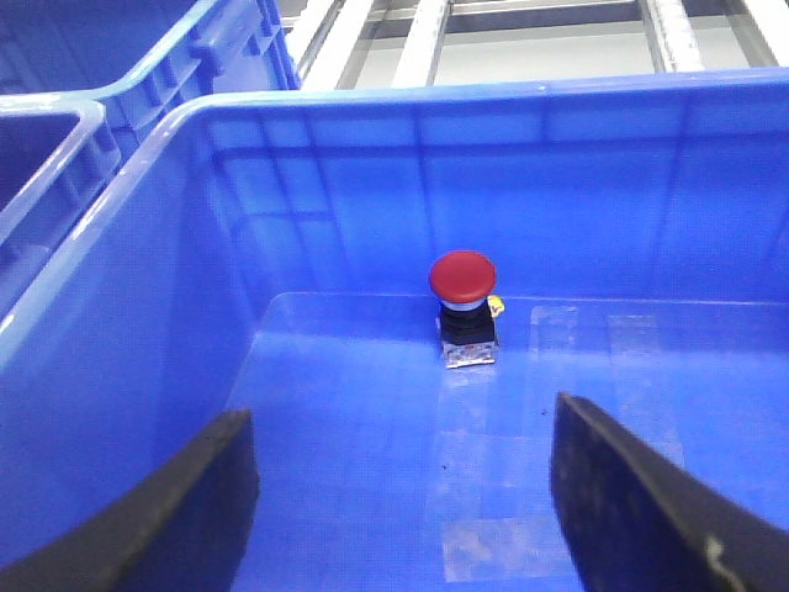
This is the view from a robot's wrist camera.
I need the width of the red button.
About 1.4 inches.

Give me the range from the camera to the box at pixel [248, 268].
About 16.3 inches.

Distance from the box at pixel [248, 268] to the red button at pixel [464, 274]?
About 6.3 inches.

